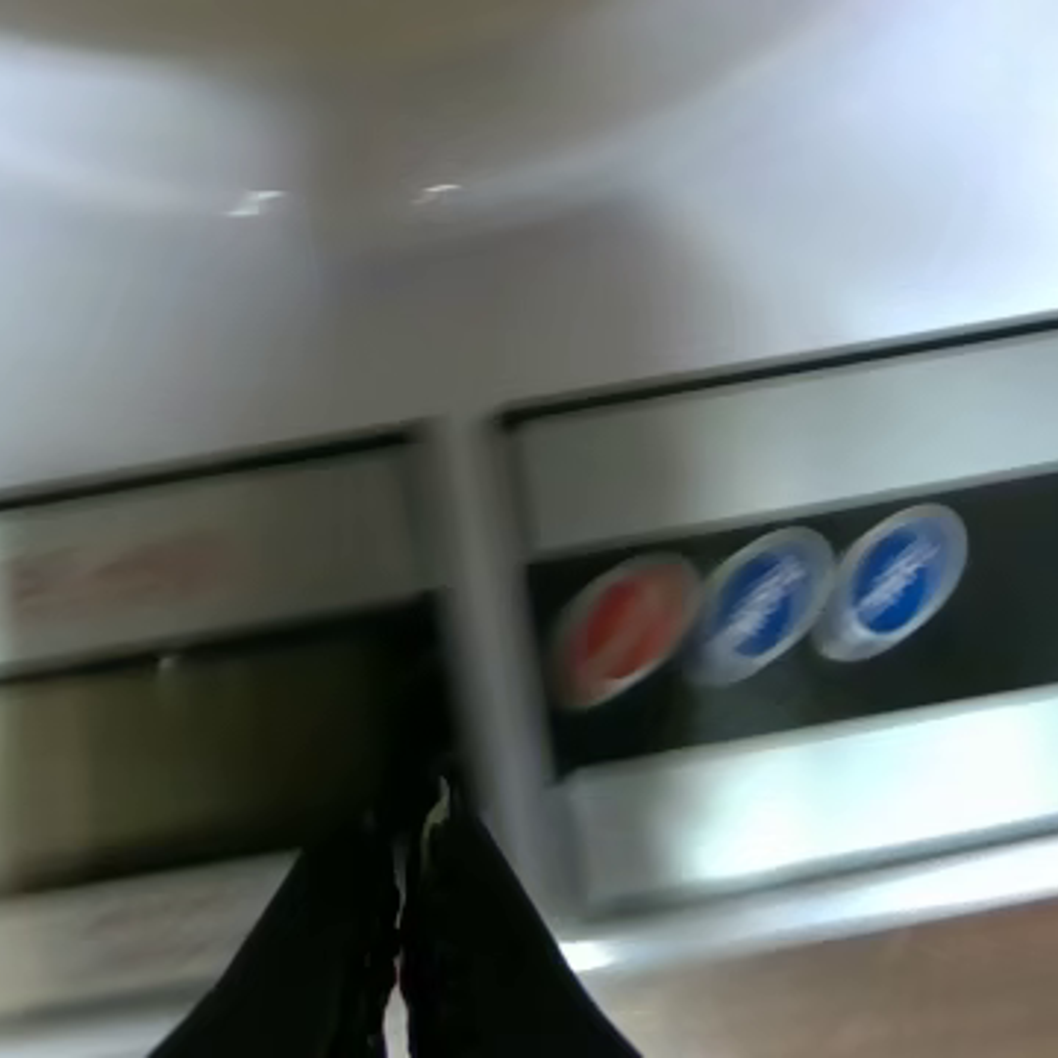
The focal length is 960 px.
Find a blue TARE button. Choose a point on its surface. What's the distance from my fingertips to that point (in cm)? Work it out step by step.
Where the fingertips would meet: pixel (399, 867), depth ≈ 9.5 cm
Blue TARE button: pixel (906, 562), depth ≈ 9.8 cm
Forward = object depth - fingertip depth = 9.8 - 9.5 = 0.3 cm
Right of the fingertips ≈ 5.2 cm
Down from the fingertips ≈ -3.0 cm
Straight-line distance = sqrt(forward^2 + right^2 + down^2) = sqrt(0.3^2 + 5.2^2 + (-3.0)^2) = 6.0 cm
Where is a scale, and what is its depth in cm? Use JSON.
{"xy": [254, 445], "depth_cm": 9.5}
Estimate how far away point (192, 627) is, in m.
0.096
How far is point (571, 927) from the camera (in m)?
0.101
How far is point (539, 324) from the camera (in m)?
0.097
